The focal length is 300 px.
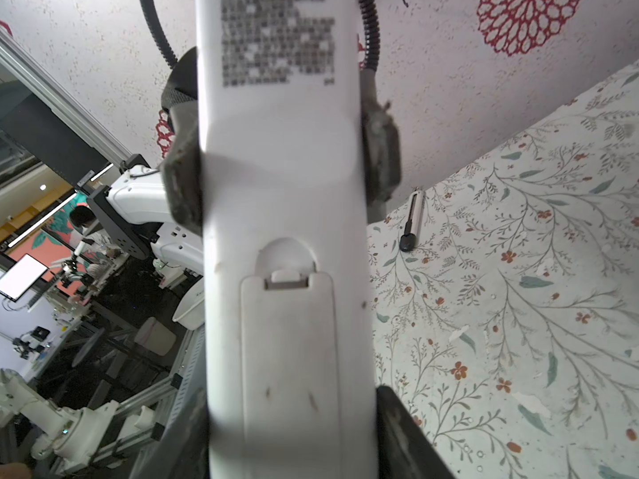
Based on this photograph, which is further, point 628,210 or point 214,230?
point 628,210

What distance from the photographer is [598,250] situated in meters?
0.368

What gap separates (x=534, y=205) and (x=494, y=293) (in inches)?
5.79

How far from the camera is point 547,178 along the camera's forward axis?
47.1 centimetres

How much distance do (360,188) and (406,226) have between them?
1.659 ft

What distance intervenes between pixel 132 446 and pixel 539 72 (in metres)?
1.125

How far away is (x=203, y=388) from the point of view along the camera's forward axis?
0.087m

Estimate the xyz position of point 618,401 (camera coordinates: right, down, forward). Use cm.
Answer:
(25.5, 13.0, 28.2)

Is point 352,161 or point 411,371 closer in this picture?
point 352,161

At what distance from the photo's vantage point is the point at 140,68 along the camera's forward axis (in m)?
0.555

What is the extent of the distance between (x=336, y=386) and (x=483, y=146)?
716mm

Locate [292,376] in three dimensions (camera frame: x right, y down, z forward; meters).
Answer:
(-0.007, 0.033, 0.077)

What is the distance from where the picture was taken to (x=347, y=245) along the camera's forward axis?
8.3 centimetres

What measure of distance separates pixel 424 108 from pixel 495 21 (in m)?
0.163

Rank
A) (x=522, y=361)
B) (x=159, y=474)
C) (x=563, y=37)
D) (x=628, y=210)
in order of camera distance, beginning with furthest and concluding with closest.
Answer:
(x=563, y=37) → (x=628, y=210) → (x=522, y=361) → (x=159, y=474)

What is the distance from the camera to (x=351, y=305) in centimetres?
8.2

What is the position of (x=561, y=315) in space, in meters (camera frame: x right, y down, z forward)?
(0.260, 0.077, 0.349)

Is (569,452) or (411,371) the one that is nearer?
(569,452)

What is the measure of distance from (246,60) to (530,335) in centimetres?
39.9

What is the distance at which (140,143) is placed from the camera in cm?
63.5

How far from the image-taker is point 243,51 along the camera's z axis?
0.082 metres

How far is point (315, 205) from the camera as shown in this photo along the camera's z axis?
0.268ft

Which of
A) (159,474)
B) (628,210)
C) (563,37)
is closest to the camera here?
(159,474)
